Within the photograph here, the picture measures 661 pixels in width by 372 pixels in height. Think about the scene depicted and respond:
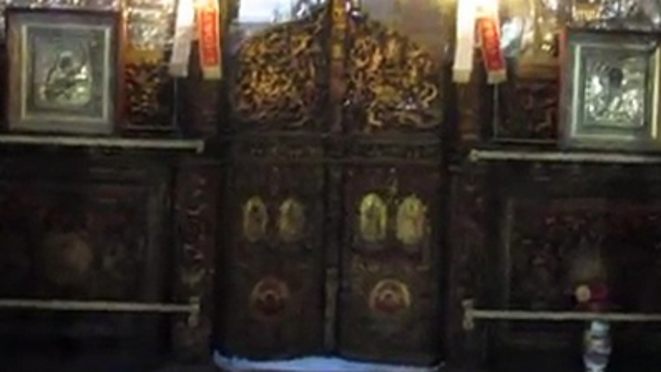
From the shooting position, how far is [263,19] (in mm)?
6731

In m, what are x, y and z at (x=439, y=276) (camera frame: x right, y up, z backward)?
(0.45, -0.37, -6.64)

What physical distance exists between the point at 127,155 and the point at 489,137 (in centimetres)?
148

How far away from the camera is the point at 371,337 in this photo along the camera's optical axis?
6.63 metres

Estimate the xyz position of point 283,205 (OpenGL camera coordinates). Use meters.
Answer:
(-0.19, -0.08, -6.61)

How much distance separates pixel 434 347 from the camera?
6639 mm

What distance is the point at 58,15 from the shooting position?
643cm

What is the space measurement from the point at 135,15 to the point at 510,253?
1833 millimetres

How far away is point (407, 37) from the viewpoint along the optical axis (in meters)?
6.64

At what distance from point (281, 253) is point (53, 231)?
3.06ft

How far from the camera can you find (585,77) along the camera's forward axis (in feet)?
21.4

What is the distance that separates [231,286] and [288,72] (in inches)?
35.8

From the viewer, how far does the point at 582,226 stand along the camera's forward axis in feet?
21.8

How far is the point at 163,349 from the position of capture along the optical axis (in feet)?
21.6

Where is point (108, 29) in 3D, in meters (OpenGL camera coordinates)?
(-0.89, 0.63, -6.44)

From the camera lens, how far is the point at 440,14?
6.74m

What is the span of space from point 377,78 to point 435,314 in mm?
999

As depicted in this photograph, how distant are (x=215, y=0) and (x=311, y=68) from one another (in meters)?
0.51
